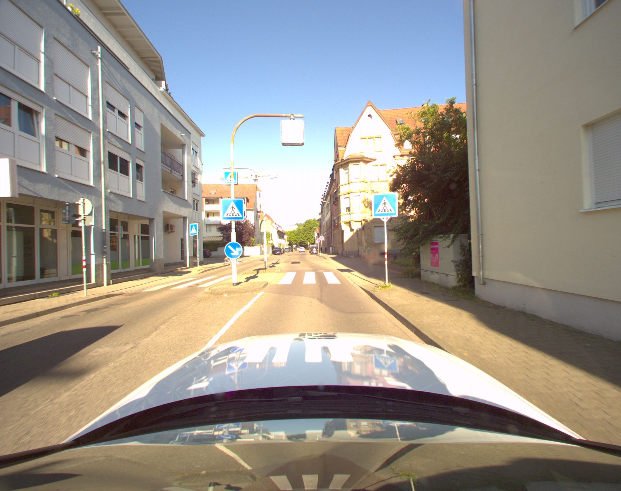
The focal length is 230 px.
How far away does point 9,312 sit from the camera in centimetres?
641

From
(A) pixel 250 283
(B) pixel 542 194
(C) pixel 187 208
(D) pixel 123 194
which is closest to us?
(B) pixel 542 194

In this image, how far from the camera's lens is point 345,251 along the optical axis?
26.9 metres

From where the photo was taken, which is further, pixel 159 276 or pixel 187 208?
pixel 187 208

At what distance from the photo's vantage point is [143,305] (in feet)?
22.3

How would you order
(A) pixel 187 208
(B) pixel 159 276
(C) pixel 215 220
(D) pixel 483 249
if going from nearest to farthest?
(D) pixel 483 249 → (B) pixel 159 276 → (A) pixel 187 208 → (C) pixel 215 220

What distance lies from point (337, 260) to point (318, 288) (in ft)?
51.3

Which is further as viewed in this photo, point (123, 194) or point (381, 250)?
point (381, 250)

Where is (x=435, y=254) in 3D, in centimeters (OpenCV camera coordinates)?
(409, 35, 787)

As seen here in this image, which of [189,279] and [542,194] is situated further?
[189,279]

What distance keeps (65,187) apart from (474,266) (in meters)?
13.9

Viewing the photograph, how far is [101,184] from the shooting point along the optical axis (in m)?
10.3

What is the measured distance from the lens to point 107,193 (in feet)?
34.7

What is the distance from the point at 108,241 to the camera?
10.5 m

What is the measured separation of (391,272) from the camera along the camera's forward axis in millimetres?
11800

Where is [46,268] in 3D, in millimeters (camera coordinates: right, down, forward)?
(-11418, 1043, 9889)

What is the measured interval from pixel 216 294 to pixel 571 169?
28.3ft

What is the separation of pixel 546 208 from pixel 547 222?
241 mm

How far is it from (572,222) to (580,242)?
328 mm

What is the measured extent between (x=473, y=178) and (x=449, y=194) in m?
2.90

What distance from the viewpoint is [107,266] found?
33.9ft

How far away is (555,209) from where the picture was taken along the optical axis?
393cm

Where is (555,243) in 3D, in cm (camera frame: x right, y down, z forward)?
(409, -1, 396)
